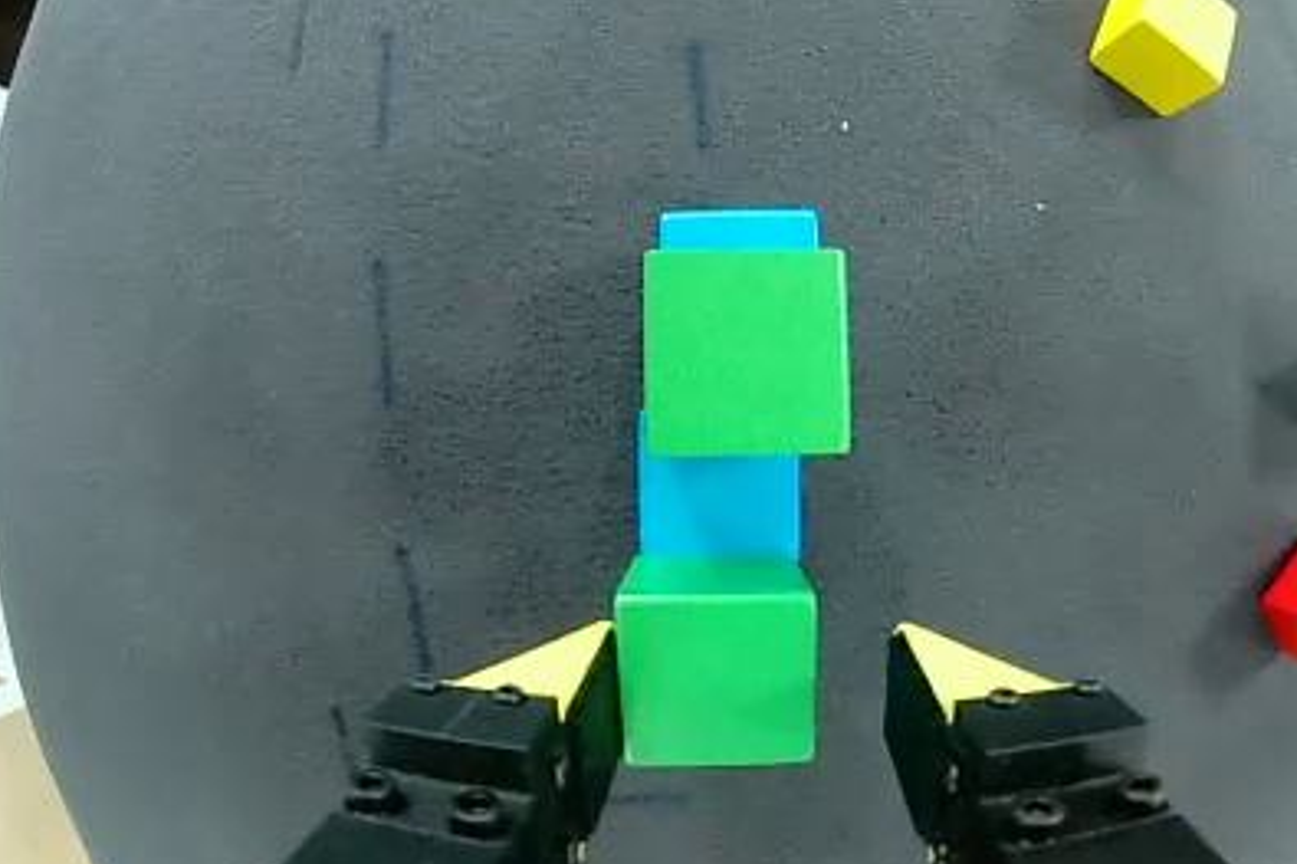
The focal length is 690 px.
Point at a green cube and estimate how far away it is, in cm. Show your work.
Pixel: (740, 326)
Endpoints: (645, 353), (848, 353)
Apparent size = 848 - 645 = 203 px
Actual size ~ 3.0 cm
Distance from the camera = focal length * actual size / apparent size = 690 * 3.0 / 203 = 10.2 cm
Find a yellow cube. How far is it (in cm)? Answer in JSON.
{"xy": [1164, 44], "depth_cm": 14.3}
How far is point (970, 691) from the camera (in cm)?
8.1
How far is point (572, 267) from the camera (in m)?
0.16
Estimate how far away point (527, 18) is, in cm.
15.8
